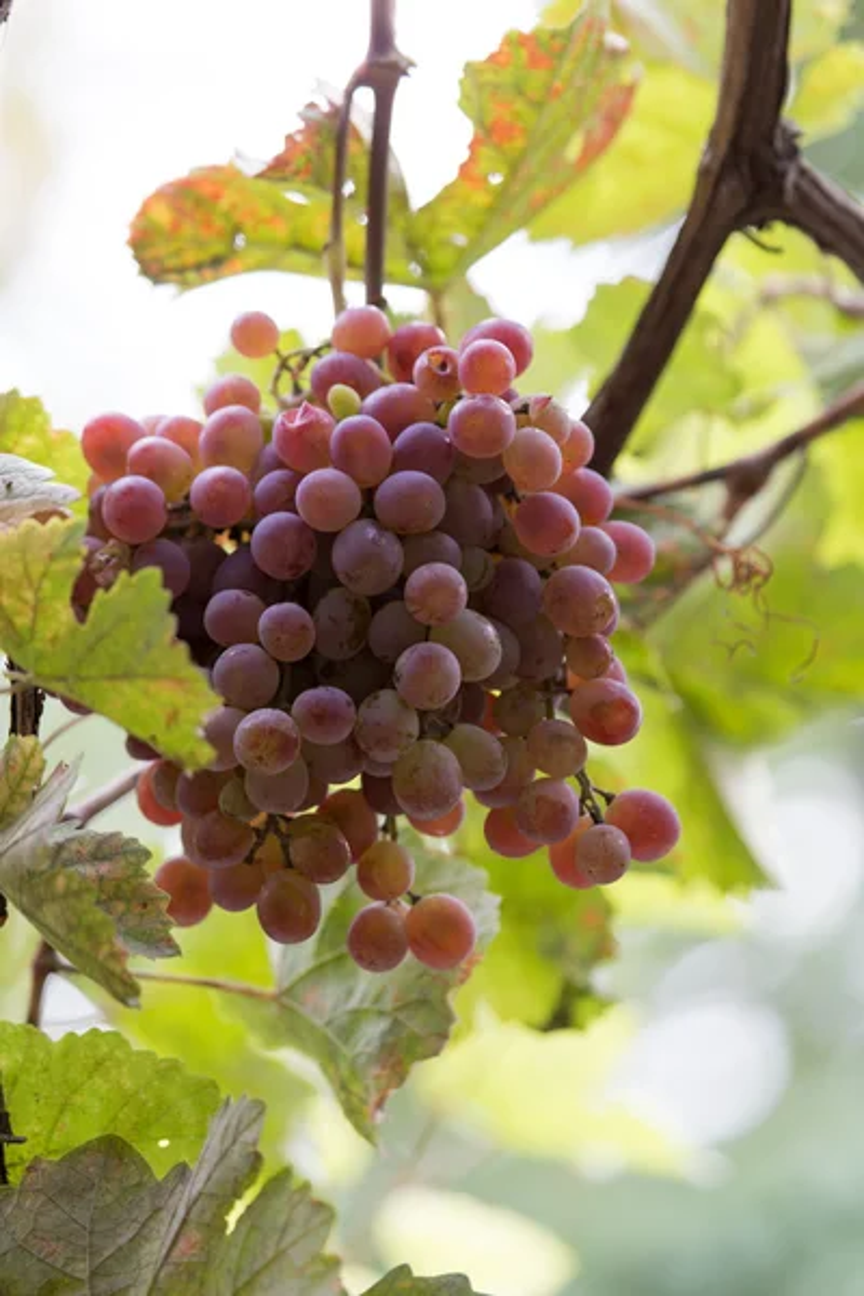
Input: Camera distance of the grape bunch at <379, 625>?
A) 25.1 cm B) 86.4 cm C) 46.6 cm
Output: C
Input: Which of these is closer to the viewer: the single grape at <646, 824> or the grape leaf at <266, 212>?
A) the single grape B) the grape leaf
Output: A
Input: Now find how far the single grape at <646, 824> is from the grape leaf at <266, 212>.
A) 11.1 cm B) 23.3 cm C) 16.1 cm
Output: B
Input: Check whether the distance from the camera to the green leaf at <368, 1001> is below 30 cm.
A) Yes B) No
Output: B
